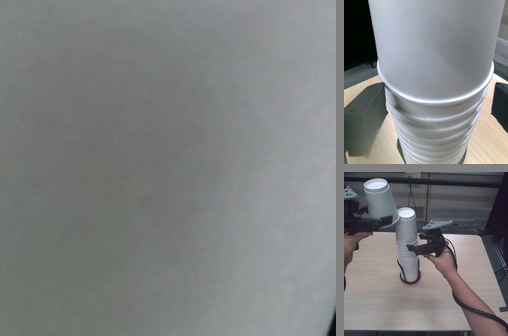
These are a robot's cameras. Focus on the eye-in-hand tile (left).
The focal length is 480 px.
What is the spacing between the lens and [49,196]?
4.8 centimetres

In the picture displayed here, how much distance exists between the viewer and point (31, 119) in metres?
0.04

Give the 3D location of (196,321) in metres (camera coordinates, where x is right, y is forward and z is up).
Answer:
(0.003, 0.058, -0.018)

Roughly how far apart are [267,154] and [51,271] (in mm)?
26

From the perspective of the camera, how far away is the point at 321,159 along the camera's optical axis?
0.06 meters

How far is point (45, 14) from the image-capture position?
42 mm

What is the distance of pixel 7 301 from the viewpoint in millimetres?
55

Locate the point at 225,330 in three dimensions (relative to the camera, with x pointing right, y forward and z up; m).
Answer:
(0.007, 0.060, -0.020)

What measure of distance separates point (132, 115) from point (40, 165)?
0.035 ft

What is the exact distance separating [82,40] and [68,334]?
0.03 meters

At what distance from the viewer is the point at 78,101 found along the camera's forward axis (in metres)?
0.04

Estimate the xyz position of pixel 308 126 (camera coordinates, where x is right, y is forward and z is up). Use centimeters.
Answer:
(1.4, 5.3, 0.4)

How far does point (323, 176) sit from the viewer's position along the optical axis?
0.189 feet

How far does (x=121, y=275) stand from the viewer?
0.05 m

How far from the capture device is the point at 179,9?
0.04 meters

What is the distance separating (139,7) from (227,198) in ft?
0.07
